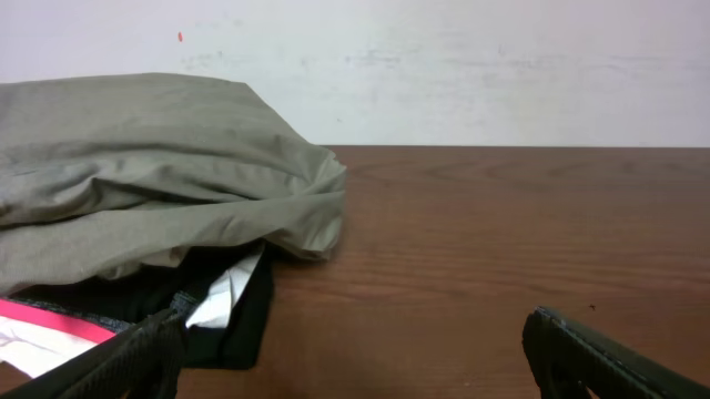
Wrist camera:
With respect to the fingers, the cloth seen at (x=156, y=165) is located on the left.
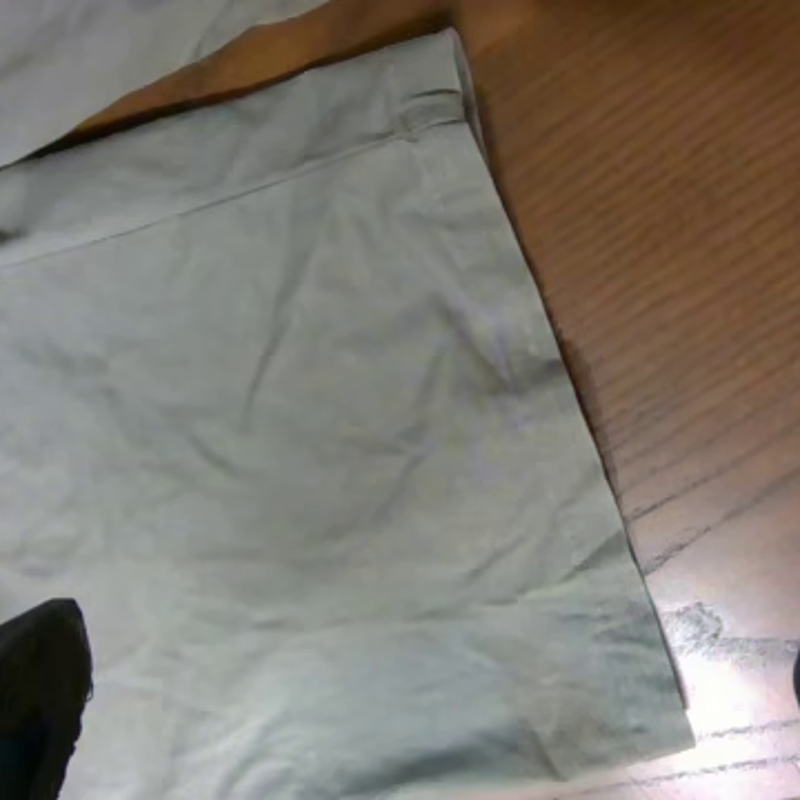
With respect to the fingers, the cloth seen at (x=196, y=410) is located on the left.
